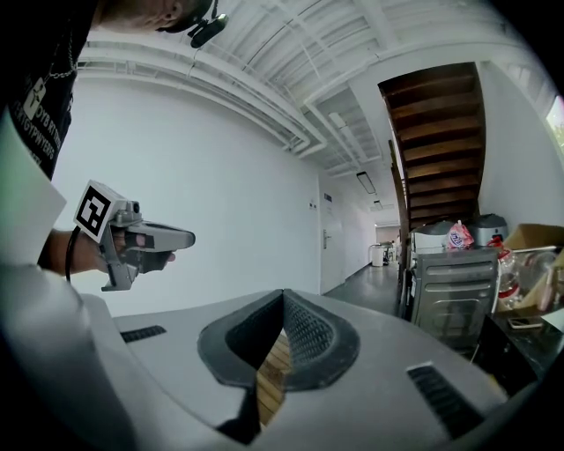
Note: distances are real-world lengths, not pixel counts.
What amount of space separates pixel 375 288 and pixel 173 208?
3316 millimetres

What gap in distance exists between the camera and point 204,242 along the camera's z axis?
1002 mm

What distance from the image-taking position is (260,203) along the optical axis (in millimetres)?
1415

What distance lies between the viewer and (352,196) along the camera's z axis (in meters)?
3.590

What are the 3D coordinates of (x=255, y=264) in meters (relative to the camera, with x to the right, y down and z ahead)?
(-0.275, 0.394, 1.298)

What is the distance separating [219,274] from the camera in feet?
3.453

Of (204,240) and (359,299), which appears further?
(359,299)

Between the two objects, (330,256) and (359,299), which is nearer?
(359,299)

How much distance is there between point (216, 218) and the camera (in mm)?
1085

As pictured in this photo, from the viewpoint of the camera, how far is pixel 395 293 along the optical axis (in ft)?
5.754

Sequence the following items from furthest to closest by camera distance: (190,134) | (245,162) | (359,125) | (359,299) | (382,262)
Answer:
(382,262) > (359,299) > (359,125) > (245,162) > (190,134)

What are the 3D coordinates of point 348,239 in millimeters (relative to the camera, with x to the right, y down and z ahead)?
(1629, 332, 3071)

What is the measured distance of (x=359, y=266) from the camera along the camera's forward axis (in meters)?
3.612

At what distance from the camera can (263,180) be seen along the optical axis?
147.7cm

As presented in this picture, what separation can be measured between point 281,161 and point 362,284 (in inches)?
115.27

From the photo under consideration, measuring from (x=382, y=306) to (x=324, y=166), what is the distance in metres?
2.686

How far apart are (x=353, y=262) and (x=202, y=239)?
3562 millimetres
